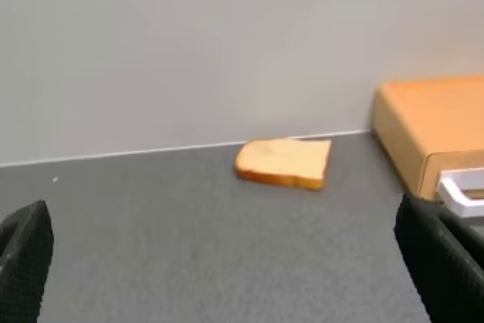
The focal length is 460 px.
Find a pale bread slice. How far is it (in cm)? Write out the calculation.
Position in the image: (276, 161)
Opposite edges: (235, 164), (326, 164)
Apparent span = 326 − 235 = 91 px
Real span ≈ 13.0 cm
Distance from the camera = focal length × real span ÷ apparent span = 460 × 13.0 ÷ 91 = 65.7 cm
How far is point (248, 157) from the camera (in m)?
0.695
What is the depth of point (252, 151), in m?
0.705
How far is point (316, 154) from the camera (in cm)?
67.9
